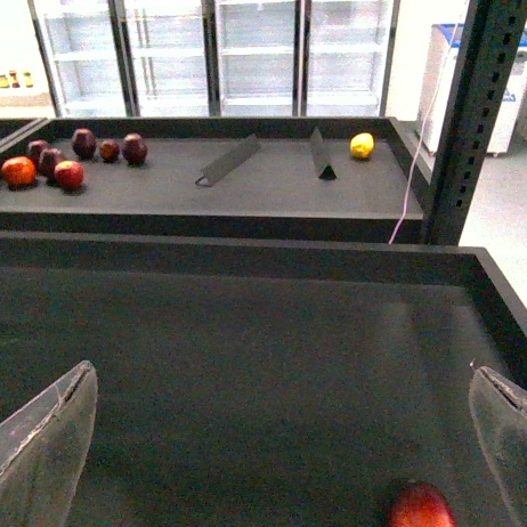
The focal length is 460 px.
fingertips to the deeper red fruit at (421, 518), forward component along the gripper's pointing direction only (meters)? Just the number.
0.181
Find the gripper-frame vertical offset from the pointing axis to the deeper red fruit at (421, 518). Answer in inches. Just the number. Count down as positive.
13.4
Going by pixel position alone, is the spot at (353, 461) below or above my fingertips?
below
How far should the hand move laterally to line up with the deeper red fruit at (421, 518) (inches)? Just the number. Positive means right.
6.2
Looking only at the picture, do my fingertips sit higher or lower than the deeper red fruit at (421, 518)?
higher
